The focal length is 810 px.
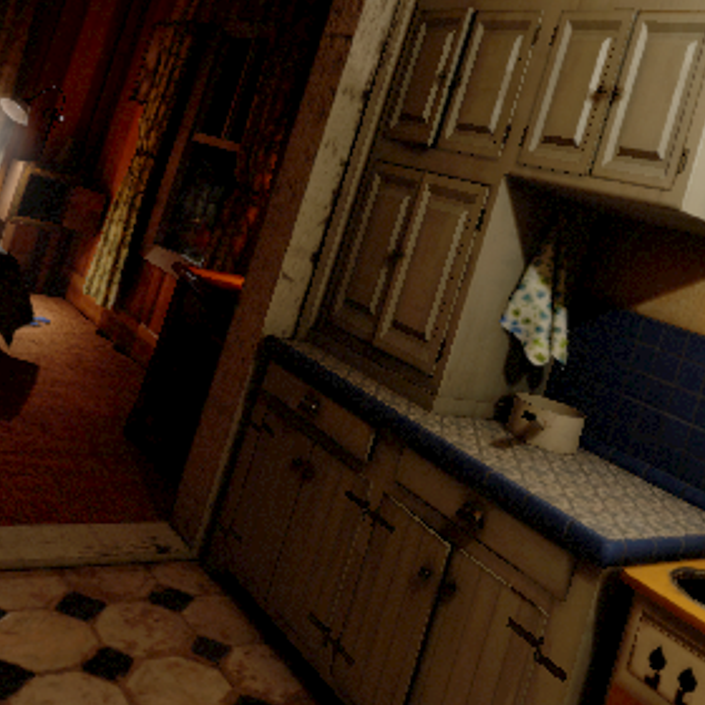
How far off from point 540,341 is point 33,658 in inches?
61.3

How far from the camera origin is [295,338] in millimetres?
2991

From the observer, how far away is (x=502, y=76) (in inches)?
92.2

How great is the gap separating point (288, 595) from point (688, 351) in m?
1.38

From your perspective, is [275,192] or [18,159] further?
[18,159]

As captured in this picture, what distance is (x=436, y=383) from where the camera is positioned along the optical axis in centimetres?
244

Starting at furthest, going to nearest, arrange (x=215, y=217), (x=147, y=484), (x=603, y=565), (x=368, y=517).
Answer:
(x=215, y=217), (x=147, y=484), (x=368, y=517), (x=603, y=565)

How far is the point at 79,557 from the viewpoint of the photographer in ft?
9.25

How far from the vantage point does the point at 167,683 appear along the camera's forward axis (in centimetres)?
239

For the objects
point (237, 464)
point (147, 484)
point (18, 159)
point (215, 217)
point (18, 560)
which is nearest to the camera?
point (18, 560)

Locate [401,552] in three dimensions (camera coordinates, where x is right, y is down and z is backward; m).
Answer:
(0.14, 0.49, -2.23)

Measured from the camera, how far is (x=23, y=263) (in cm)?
657

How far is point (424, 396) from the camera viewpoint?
2.45 metres

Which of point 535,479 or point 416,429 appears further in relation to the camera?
point 416,429

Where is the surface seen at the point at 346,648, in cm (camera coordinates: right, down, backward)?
(0, 75, -237)

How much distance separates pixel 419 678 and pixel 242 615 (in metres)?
0.82

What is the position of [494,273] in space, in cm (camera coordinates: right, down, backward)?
(44, -25, -241)

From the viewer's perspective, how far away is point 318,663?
2.47 meters

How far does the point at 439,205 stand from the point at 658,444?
966 millimetres

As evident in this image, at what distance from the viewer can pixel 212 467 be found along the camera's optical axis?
3.03 m

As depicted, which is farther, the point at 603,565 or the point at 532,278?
the point at 532,278

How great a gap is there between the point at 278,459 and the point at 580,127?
4.67 feet

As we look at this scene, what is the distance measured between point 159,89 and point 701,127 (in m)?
4.34
